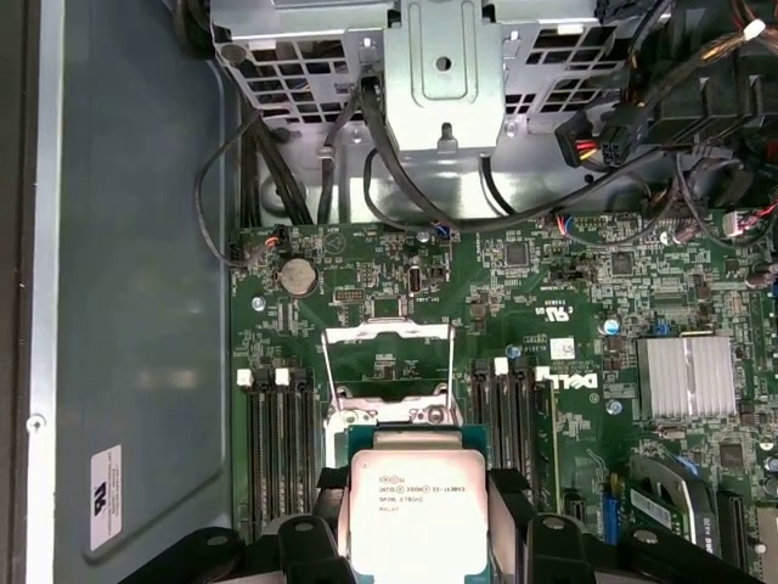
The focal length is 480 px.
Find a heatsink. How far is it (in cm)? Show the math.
Position in the image: (687, 376)
Edges: (640, 380), (734, 374)
Size in pixels = √((734 − 640)² + (380 − 374)²) = 94 px
Actual size ≈ 4.6 cm
Distance = focal length × actual size / size in pixels = 480 × 4.6 / 94 = 23.5 cm
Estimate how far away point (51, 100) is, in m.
0.128
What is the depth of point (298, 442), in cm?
26.5
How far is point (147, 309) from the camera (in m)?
0.191
